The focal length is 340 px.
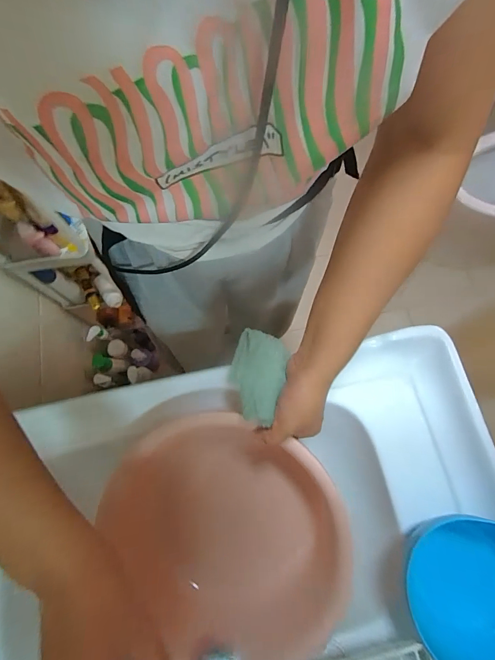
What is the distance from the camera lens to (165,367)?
1.287 meters

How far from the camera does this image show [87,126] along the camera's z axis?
0.178m

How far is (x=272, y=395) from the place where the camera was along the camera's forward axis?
39.0 centimetres

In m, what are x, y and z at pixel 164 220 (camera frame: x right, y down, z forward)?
(-0.065, -0.086, 0.268)

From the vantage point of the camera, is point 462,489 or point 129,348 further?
point 129,348

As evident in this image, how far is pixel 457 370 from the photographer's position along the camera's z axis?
1.539ft

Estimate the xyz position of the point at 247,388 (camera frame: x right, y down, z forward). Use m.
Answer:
(0.000, 0.069, 0.400)

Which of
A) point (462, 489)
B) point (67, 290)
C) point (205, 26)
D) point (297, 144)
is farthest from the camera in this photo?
point (67, 290)

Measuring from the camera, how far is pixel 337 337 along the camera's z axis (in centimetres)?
33.6

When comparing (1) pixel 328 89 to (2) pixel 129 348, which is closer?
(1) pixel 328 89

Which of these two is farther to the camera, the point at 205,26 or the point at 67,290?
the point at 67,290

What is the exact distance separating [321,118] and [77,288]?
991mm

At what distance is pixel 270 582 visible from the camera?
17.29 inches

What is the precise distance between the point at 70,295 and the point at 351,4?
1020mm

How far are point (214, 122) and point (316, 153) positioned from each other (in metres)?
0.070

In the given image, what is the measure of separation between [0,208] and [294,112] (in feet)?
2.486

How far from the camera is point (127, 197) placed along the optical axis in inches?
9.13

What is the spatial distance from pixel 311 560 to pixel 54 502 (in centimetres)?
33.2

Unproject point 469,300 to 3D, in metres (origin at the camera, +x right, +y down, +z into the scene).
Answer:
(0.965, -0.129, 1.482)

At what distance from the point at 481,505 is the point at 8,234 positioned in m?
1.000

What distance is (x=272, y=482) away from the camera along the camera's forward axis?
52.1 cm

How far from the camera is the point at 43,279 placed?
0.911 meters

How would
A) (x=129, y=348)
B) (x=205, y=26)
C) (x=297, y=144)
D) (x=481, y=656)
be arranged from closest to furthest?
(x=205, y=26), (x=297, y=144), (x=481, y=656), (x=129, y=348)
